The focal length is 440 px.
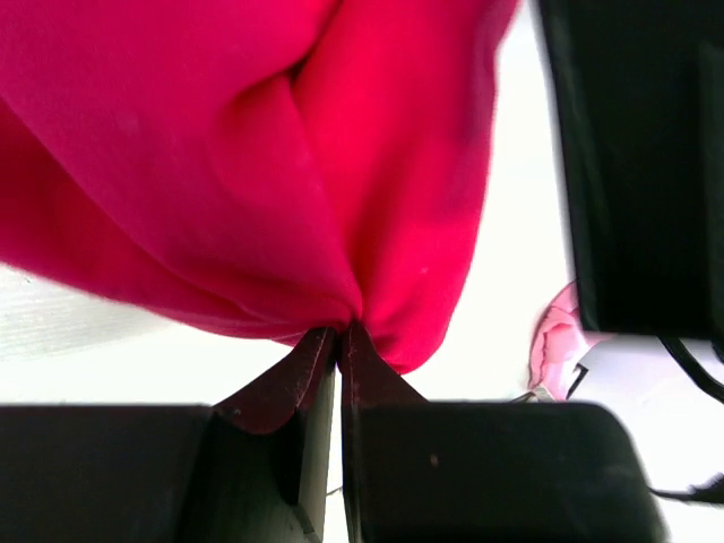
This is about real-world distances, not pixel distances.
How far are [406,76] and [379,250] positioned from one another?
5.8 centimetres

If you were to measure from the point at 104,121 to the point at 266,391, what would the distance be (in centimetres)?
9.1

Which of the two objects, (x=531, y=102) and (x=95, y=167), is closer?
(x=95, y=167)

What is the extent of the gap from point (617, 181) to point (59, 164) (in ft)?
0.497

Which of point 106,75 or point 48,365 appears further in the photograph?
point 48,365

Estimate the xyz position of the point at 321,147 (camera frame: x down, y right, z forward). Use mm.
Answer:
(-43, -12, 146)

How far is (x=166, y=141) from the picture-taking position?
4.89 inches

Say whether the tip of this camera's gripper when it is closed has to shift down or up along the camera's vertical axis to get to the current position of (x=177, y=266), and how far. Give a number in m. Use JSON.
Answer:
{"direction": "up", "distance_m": 0.021}

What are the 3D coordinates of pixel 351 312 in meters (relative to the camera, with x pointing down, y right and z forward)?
(0.011, -0.002, 0.138)

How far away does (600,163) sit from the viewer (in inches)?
3.22

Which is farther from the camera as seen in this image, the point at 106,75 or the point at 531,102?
the point at 531,102

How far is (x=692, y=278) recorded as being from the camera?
83 mm

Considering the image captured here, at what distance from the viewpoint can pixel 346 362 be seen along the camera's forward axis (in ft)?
0.347

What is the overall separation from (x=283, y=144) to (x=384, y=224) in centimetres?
4.2

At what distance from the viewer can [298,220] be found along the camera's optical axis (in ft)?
0.434

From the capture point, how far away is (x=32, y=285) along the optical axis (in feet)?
0.515

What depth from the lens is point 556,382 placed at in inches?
23.52

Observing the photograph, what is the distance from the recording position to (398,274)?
5.94 inches

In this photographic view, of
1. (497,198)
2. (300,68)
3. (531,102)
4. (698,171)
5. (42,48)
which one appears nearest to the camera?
(698,171)

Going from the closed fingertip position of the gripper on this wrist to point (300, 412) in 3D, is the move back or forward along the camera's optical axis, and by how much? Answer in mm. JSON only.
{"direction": "back", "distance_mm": 77}

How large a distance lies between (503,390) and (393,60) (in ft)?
1.699

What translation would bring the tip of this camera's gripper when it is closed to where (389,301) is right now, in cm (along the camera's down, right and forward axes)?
(-0.9, 1.6, 0.1)

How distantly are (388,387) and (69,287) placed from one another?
0.138 meters

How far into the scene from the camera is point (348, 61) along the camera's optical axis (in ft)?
0.465

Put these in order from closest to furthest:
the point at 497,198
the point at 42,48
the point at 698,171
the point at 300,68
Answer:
the point at 698,171 → the point at 42,48 → the point at 300,68 → the point at 497,198

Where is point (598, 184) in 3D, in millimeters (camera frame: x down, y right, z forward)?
(-18, 46, 84)

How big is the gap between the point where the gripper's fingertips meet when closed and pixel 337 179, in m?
0.051
